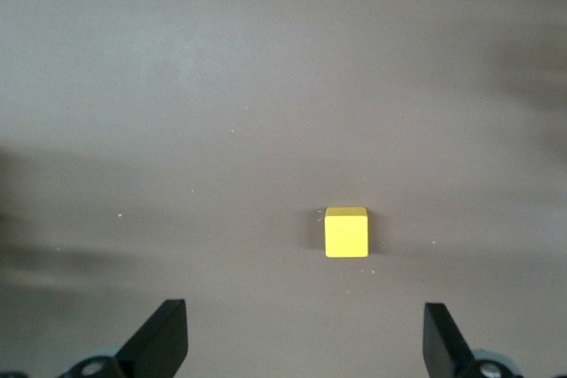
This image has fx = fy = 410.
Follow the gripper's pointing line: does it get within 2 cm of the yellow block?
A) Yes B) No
B) No
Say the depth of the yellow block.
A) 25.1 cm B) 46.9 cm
B) 46.9 cm
